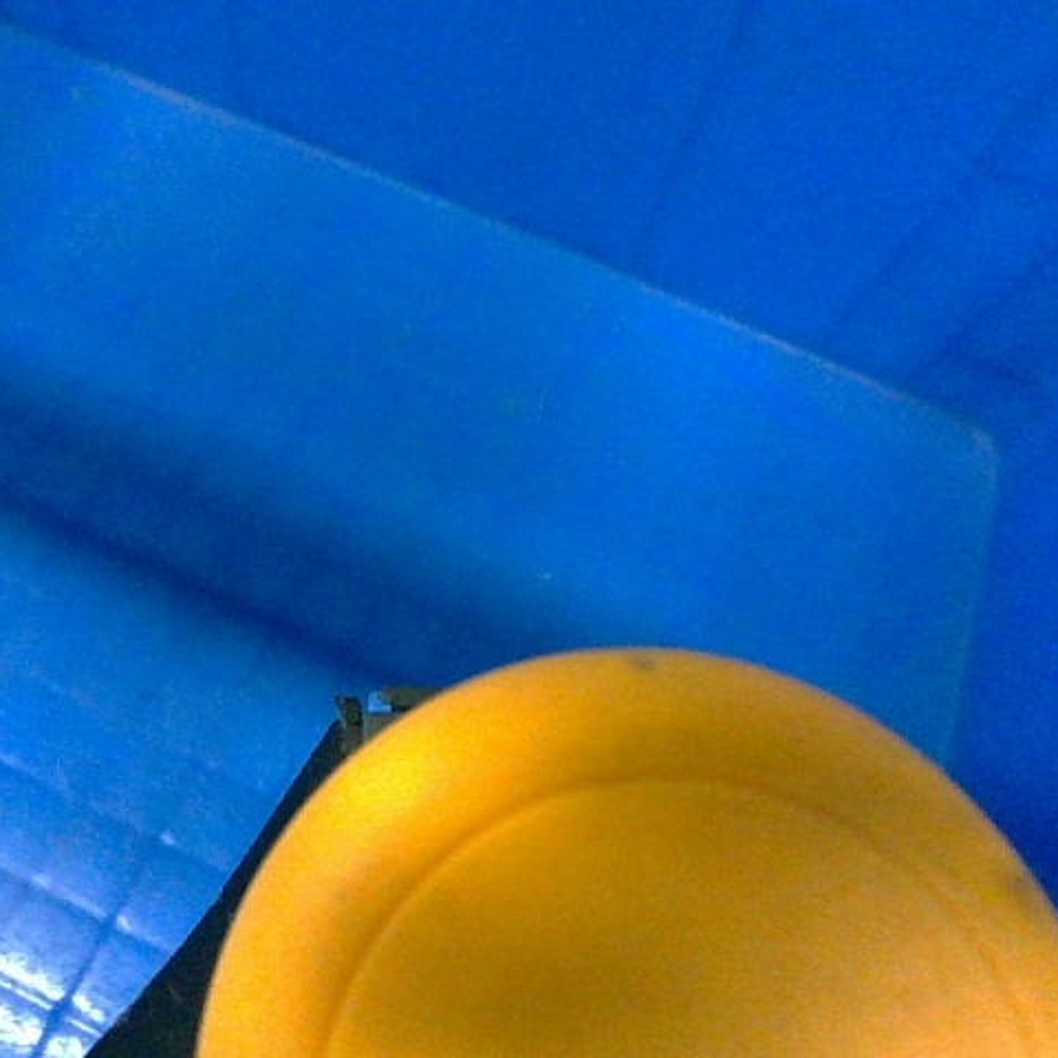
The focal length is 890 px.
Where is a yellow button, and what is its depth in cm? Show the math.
Pixel: (664, 871)
Endpoints: (267, 854), (1017, 854)
Span in pixels = 1017 − 267 = 750 px
Real span ≈ 6.0 cm
Depth = focal length × real span / span in pixels = 890 × 6.0 / 750 = 7.1 cm
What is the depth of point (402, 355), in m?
0.273
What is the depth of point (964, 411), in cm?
26.8
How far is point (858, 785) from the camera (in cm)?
6.9
